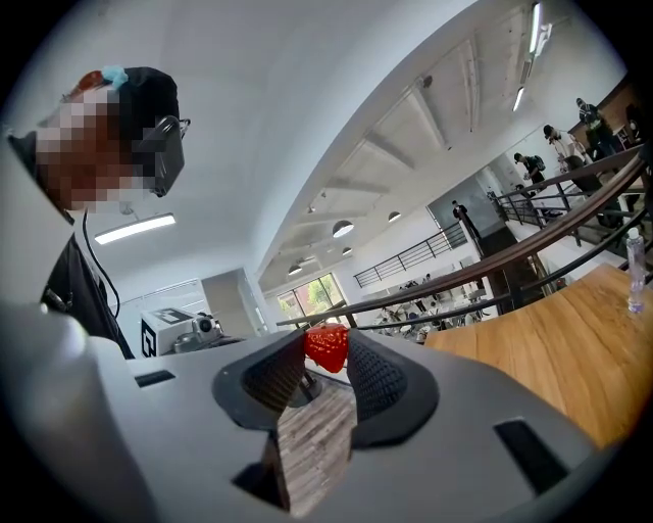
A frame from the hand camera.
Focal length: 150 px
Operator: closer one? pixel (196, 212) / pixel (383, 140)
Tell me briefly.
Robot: Pixel (196, 212) sits closer.
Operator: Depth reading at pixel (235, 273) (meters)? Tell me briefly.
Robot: The depth is 2.48 m.
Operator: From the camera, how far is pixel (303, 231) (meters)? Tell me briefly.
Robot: Depth: 4.63 m.
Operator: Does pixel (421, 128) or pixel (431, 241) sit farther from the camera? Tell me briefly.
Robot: Pixel (431, 241) is the more distant one.
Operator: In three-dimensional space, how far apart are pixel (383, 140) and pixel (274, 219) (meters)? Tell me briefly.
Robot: Roughly 3.06 m.
